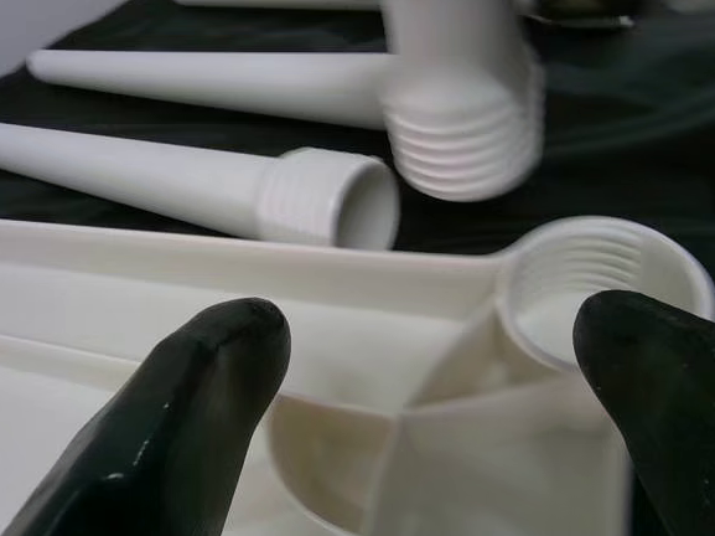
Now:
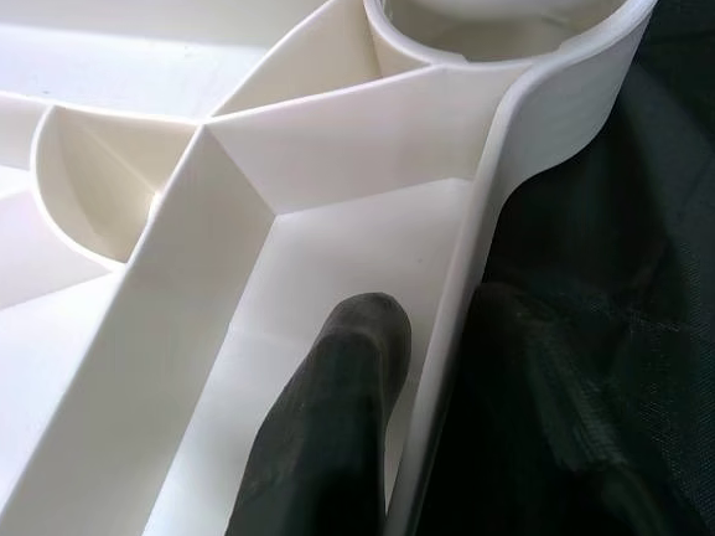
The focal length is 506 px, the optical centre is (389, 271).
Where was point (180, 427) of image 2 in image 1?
out of view
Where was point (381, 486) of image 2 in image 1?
on the gripper
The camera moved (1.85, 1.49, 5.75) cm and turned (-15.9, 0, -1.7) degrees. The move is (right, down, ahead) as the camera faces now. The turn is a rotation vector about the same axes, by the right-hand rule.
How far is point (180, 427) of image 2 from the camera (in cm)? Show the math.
In image 1: out of view, so can't triangulate
Depth ≈ 12.1 cm
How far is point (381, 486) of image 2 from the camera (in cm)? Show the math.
In image 1: it moves with the camera, so can't triangulate
Depth ≈ 6.3 cm
